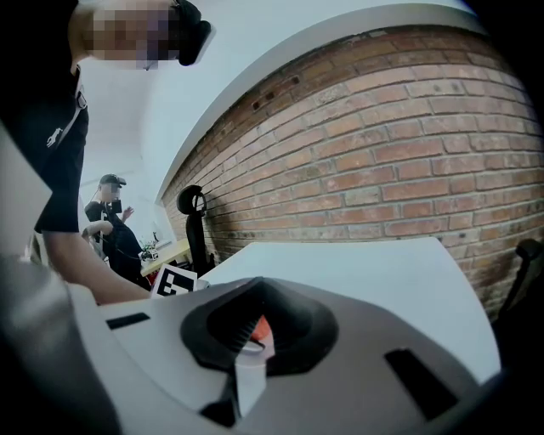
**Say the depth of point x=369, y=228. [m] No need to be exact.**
About 0.36 metres.

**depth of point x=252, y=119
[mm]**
The camera is 472 millimetres from point x=252, y=119.

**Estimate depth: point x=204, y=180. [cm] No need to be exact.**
Maybe 81 centimetres.

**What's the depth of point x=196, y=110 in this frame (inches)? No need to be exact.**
18 inches from the camera.

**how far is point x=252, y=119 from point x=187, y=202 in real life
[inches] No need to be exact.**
That's roughly 21 inches.

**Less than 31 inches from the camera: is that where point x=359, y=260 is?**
Yes.

